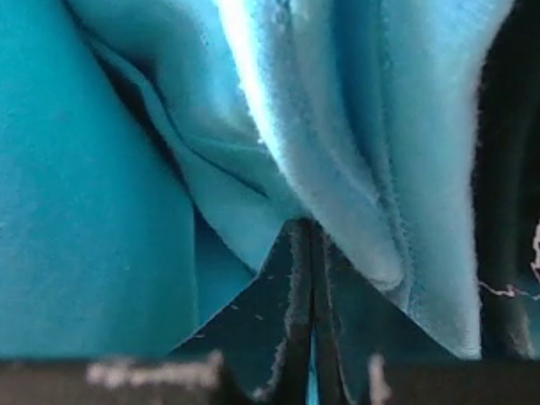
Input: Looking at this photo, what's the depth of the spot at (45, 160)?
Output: Around 0.115m
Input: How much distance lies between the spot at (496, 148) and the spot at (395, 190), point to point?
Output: Around 0.018m
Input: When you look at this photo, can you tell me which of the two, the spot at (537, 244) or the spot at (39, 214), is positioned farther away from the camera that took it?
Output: The spot at (39, 214)
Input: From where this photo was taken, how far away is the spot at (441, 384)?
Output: Around 0.034m
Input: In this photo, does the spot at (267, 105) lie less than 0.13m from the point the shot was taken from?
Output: Yes
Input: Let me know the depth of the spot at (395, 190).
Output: Around 0.094m
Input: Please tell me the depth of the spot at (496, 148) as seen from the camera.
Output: Around 0.080m
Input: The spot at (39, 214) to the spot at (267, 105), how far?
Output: Around 0.051m
